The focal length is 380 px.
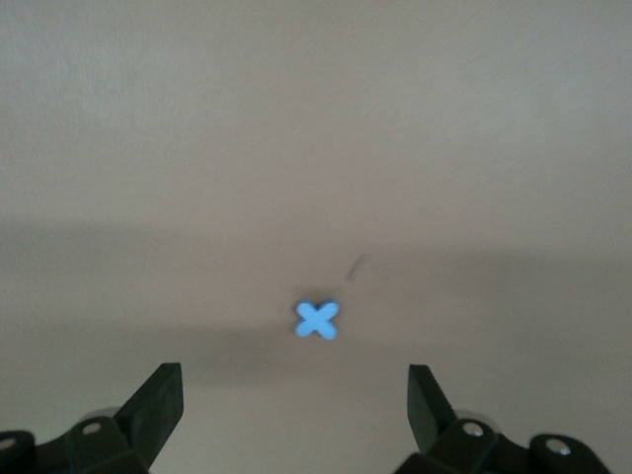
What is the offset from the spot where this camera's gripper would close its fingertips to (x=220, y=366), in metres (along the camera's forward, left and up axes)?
(0.081, 0.053, -0.018)

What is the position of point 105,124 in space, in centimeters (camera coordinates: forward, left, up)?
(21.5, 12.1, 6.6)

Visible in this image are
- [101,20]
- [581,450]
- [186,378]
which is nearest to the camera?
[581,450]

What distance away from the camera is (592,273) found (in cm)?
24.4

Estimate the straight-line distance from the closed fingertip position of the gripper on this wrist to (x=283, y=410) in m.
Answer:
0.102

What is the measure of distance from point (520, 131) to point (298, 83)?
13.4cm

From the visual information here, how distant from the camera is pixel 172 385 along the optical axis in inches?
5.56

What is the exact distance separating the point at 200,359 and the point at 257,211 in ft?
0.335

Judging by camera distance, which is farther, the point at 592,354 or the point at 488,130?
the point at 592,354

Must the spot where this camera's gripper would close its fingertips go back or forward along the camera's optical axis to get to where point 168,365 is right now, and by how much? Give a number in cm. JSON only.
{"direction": "back", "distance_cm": 2.0}

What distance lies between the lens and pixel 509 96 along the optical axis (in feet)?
0.728

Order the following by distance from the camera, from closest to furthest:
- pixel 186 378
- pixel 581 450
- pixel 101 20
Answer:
1. pixel 581 450
2. pixel 101 20
3. pixel 186 378

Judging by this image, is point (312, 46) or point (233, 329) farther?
point (233, 329)

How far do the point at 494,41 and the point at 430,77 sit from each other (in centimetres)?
4.1

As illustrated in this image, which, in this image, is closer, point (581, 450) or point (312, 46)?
point (581, 450)

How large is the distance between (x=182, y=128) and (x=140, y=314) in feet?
0.380

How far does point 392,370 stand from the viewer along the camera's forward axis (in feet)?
0.821

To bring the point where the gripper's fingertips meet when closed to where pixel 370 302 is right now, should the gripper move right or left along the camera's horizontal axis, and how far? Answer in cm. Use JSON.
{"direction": "right", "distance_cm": 4.3}

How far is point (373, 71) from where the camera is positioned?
216 mm

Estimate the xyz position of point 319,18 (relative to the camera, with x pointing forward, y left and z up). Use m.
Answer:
(0.210, 0.000, 0.123)

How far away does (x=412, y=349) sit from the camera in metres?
0.248

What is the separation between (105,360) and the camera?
241 mm

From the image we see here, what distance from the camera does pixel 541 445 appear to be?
0.096m

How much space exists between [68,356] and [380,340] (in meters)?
0.198

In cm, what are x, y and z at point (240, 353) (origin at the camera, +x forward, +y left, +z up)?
(24.4, 5.0, -7.1)

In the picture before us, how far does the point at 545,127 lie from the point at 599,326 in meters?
0.136

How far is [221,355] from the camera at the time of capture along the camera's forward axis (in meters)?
0.244
